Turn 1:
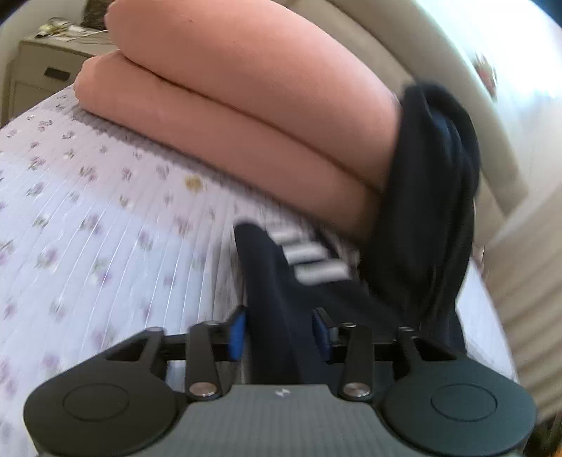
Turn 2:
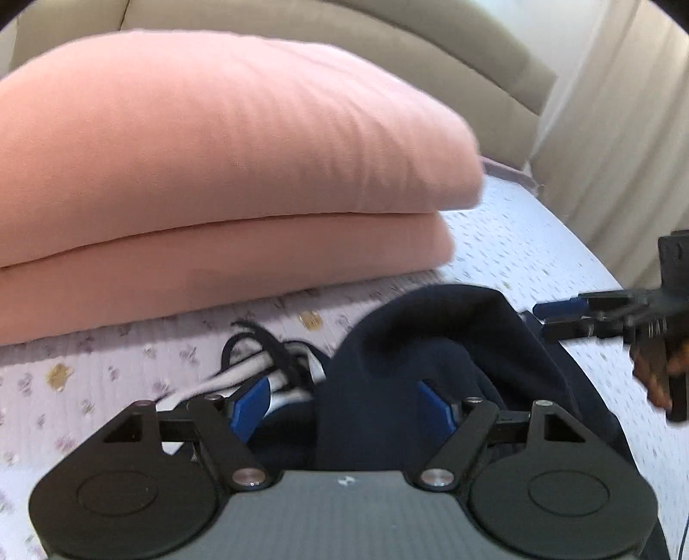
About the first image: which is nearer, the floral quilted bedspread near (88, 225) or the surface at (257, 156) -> The floral quilted bedspread near (88, 225)
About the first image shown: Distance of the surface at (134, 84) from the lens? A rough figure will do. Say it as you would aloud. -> Nineteen centimetres
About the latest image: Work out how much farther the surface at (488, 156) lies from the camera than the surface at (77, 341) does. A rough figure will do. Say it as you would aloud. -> Ninety-four centimetres
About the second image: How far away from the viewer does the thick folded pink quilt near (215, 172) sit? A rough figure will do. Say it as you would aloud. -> Eighteen centimetres
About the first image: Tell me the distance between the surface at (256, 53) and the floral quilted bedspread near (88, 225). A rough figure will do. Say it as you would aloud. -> Nineteen centimetres
